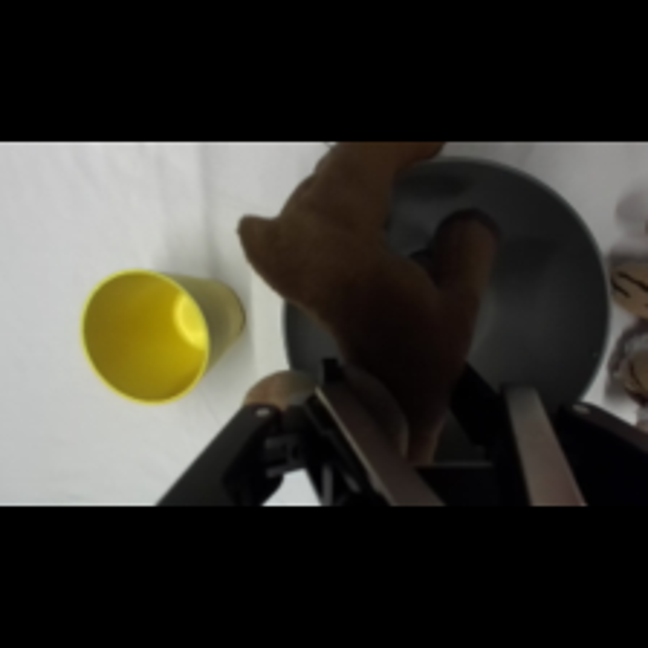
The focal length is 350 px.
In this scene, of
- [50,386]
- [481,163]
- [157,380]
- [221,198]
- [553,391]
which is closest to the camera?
[481,163]

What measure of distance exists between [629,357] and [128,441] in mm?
394

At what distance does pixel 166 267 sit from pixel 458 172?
21.7 cm

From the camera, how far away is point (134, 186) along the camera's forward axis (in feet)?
0.871

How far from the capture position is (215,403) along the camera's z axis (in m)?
0.291

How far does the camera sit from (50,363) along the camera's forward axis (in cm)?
30.5

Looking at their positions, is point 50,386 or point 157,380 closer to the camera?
point 157,380

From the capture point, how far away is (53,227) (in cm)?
28.1

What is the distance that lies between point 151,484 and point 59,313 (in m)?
0.169

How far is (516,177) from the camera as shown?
0.181 m

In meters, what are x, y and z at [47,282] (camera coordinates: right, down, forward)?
(-0.230, -0.039, 0.290)

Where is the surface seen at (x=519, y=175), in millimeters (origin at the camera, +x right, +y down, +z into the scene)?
(99, -79, 179)

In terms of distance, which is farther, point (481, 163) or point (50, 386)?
point (50, 386)

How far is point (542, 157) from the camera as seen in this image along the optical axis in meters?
0.226

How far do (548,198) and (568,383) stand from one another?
0.344 ft

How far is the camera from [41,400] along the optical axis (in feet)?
1.029

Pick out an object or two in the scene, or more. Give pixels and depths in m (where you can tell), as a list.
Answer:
- grey bowl (556, 276): 0.208 m
- yellow cup (146, 337): 0.247 m
- deer (380, 310)

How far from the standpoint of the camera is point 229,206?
0.259 m
